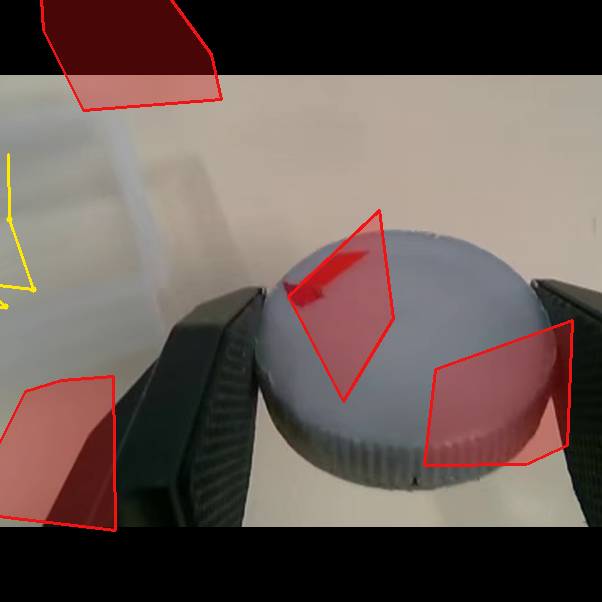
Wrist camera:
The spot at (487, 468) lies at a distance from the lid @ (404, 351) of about 0.020 meters.
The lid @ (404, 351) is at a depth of 0.086 meters.
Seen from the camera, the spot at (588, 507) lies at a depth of 0.079 meters.
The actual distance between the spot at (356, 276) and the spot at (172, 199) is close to 0.177 meters.
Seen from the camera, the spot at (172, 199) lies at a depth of 0.258 meters.
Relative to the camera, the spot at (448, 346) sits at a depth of 0.086 meters.
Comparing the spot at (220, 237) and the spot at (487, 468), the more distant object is the spot at (220, 237).
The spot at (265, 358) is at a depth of 0.092 meters.
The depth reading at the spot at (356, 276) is 0.099 meters.
